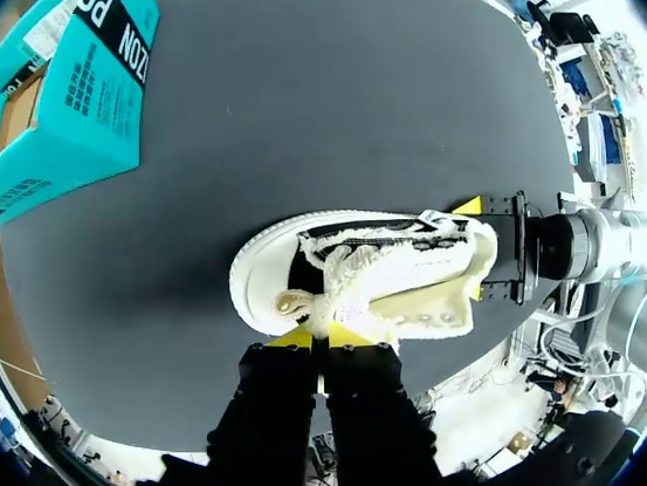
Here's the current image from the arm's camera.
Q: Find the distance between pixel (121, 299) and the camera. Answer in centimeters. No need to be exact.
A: 19
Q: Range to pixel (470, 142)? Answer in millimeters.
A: 262
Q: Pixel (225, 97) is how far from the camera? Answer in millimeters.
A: 197
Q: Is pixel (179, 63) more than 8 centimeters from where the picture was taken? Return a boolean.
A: true
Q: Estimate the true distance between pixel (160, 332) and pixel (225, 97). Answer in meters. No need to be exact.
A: 0.24
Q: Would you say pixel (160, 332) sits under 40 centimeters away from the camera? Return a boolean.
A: true
